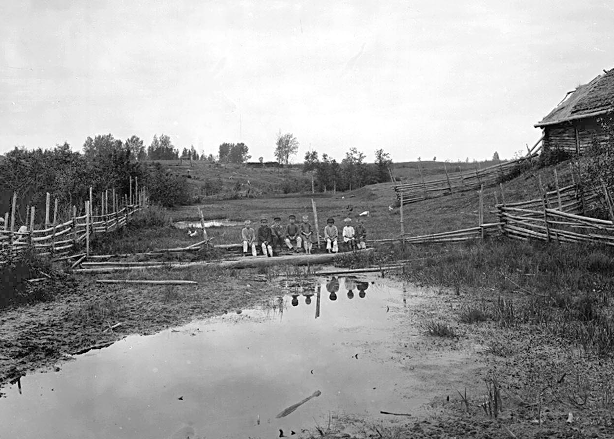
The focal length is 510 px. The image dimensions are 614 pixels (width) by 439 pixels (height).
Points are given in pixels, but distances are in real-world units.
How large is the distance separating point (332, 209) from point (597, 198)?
50.7ft

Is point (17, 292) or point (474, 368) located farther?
point (17, 292)

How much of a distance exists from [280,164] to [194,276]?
222ft

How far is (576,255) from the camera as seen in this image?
9.37 meters

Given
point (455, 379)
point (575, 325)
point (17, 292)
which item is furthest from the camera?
point (17, 292)

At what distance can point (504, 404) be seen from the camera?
422 cm

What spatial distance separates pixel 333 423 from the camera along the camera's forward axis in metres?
4.09

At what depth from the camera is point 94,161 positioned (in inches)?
1055

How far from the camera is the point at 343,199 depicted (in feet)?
114

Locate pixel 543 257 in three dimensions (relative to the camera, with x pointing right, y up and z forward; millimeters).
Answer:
(4574, -736, 9659)

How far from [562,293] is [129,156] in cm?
2512

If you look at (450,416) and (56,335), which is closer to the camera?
(450,416)

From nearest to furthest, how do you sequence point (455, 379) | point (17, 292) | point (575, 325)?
point (455, 379) → point (575, 325) → point (17, 292)

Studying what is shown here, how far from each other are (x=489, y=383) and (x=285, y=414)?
1.93m

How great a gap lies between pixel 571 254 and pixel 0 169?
25.6 m

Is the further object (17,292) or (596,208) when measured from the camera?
(596,208)

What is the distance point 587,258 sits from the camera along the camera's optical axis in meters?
8.98

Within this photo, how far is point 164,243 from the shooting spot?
15.3 m

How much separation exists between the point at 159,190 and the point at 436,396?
31104mm

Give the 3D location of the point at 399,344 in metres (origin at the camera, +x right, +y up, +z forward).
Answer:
(1.13, -1.53, 6.12)

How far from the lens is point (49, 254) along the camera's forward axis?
1104cm

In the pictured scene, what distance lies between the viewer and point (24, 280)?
28.8 ft

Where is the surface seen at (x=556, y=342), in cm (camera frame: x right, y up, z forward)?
(290, -143, 576)
